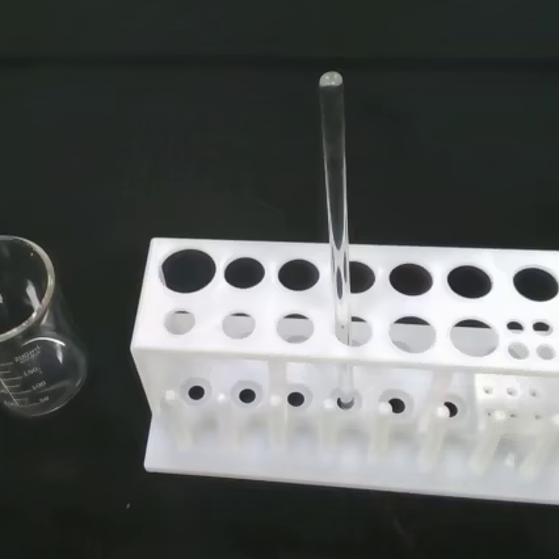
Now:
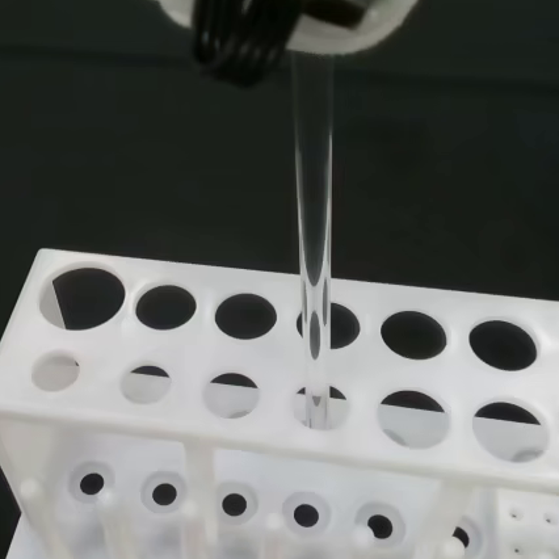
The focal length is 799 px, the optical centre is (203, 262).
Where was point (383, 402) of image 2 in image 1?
[392, 325]
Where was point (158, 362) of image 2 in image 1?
[244, 310]
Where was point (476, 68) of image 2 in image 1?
[457, 46]
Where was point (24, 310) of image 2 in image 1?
[151, 282]
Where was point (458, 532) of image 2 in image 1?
[448, 404]
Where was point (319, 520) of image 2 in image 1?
[354, 404]
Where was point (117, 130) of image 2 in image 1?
[174, 123]
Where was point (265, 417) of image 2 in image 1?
[318, 341]
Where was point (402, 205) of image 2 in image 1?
[401, 169]
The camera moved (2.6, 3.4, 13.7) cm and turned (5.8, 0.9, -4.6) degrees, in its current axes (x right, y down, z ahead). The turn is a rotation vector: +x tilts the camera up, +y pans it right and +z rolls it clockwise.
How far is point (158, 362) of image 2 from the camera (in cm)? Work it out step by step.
In image 1: (244, 310)
Lens distortion: small
Corrected for the turn = (244, 310) rotated by (-5.8, -0.9, 4.6) degrees = (225, 394)
Shift in x = 225 - 158 = 67 px
Pixels from centre = 225 - 203 = 22 px
Depth = (focal length · move right - pixels from centre · move ahead) / shift = (799 · 2.6 - 22 · 13.7) / 67 = (2077.4 - 301.4) / 67 = 1776 / 67 = 26.5 cm
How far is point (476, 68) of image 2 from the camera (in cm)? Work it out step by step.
In image 1: (457, 46)
Lens distortion: small
Corrected for the turn = (457, 46) rotated by (-5.8, -0.9, 4.6) degrees = (451, 151)
Shift in y = 151 - 68 = 83 px
Pixels from centre = 151 - 262 = -111 px
Depth = (focal length · move down - pixels from centre · move ahead) / shift = (799 · 3.4 - (-111) · 13.7) / 83 = (2716.6 - (-1520.7)) / 83 = 4237.3 / 83 = 51.1 cm
